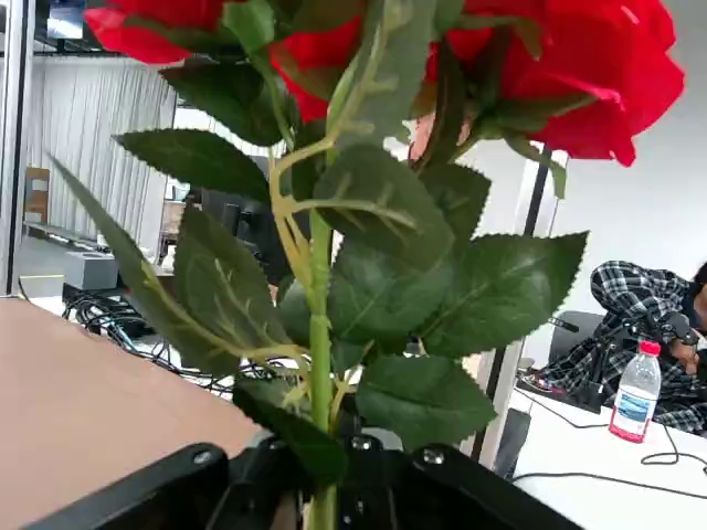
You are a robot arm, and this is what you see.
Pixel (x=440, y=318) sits 121 millimeters from the camera.
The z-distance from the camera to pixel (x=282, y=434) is 109 millimeters.
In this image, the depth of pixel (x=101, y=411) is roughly 636 millimeters.
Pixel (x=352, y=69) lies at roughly 94 millimeters from the camera.
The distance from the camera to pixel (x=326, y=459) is 109 millimeters.
